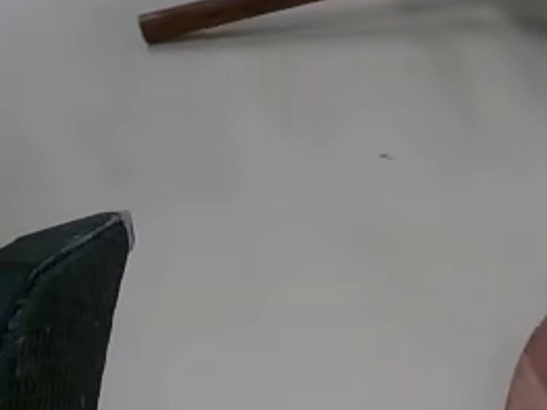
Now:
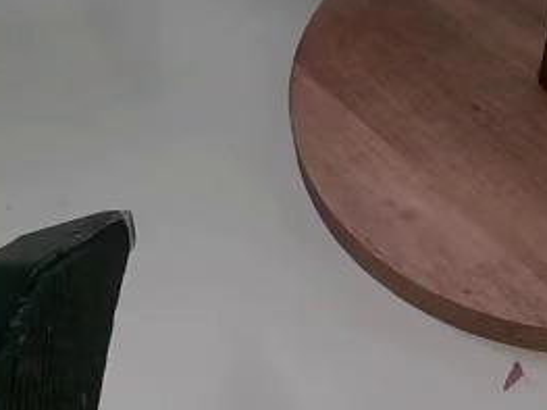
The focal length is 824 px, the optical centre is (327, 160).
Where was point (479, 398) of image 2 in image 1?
out of view
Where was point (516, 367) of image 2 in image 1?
out of view
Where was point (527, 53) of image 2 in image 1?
out of view
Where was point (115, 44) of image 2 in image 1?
[354, 263]
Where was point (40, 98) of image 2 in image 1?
[272, 295]
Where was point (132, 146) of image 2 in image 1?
[342, 376]
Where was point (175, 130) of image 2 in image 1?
[388, 374]
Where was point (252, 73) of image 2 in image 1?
[475, 340]
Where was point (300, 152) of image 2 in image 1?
out of view
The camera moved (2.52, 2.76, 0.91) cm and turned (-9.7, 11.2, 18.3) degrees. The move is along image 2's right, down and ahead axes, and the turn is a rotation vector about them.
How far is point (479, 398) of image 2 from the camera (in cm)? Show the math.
In image 1: out of view, so can't triangulate
Estimated depth ≈ 17.5 cm
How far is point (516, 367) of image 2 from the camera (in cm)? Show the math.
In image 1: out of view, so can't triangulate
Estimated depth ≈ 17.9 cm
